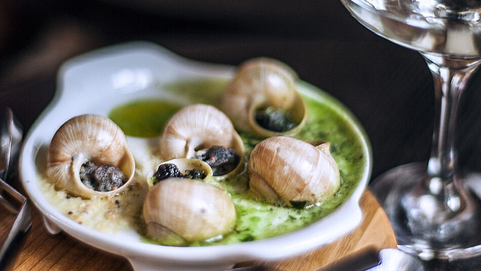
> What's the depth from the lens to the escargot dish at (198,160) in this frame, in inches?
About 13 inches.
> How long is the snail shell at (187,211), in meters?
About 0.03 meters.
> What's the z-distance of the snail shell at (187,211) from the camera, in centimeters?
About 29 centimeters.
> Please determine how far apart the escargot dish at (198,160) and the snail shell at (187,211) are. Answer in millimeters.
About 37 millimeters.
